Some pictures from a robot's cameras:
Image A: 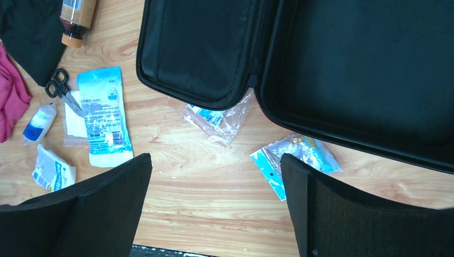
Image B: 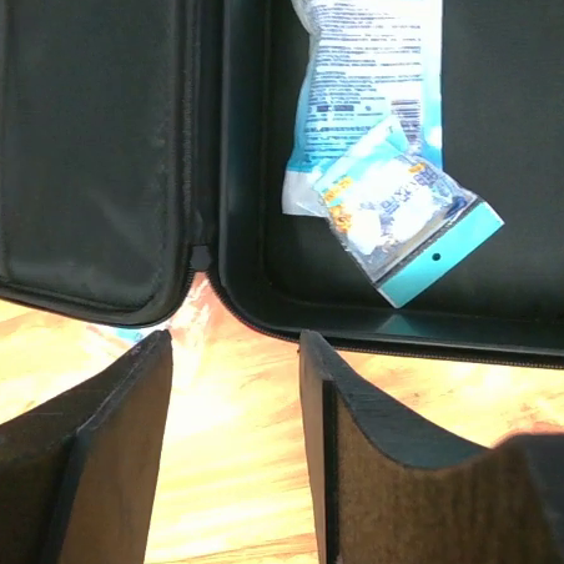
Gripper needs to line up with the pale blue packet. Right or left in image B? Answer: right
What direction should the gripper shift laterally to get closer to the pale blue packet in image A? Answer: left
